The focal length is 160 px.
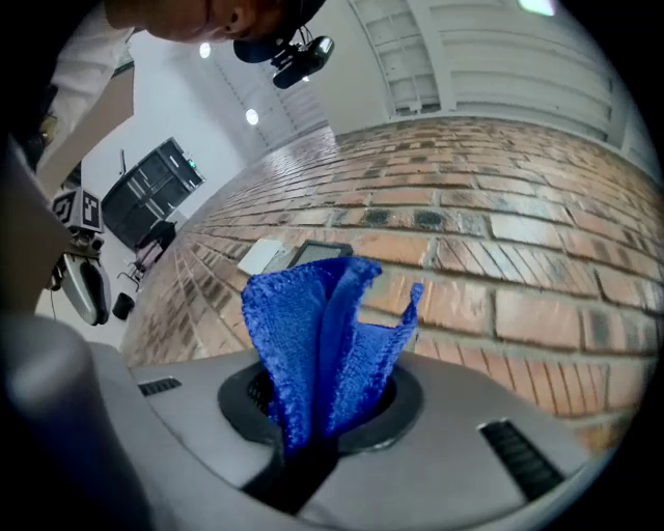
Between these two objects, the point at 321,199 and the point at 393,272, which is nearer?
the point at 393,272

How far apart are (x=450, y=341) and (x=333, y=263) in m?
0.13

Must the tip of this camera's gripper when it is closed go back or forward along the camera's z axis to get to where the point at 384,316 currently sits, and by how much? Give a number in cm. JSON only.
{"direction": "forward", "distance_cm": 4.5}

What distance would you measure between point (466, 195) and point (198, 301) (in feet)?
2.04

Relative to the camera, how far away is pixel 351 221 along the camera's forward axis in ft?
0.88

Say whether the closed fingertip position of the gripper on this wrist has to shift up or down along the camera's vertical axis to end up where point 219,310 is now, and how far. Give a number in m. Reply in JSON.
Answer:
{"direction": "down", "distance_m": 0.045}

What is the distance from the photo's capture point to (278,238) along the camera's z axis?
0.34m

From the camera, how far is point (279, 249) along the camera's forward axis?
0.30 m

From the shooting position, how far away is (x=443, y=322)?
12.5cm

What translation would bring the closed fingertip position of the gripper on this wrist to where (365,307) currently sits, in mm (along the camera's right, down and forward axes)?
(42, -3, 59)

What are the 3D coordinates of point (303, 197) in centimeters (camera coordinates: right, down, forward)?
(-8.5, -18.4, 42.4)

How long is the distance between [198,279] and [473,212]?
2.260 feet

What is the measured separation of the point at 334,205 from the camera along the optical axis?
1.066 feet

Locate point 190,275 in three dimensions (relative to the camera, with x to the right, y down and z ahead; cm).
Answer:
(-54.0, 5.0, 47.0)

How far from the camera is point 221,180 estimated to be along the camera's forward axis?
3013mm

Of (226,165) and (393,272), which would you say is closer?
(393,272)

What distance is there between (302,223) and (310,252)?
119 millimetres

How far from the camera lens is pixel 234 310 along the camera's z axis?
0.25 meters

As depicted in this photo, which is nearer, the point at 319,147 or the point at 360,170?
the point at 360,170

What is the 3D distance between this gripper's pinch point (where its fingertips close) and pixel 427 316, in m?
0.10

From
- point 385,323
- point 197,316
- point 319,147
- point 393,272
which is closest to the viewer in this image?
point 385,323

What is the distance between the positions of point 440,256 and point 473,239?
55mm

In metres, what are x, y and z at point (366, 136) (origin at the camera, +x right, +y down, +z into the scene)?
(0.163, -0.616, 0.638)

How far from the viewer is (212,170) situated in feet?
9.20

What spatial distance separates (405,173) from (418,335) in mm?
325

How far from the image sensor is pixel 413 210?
0.745ft

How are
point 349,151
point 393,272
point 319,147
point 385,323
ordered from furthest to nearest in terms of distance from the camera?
point 319,147
point 349,151
point 393,272
point 385,323
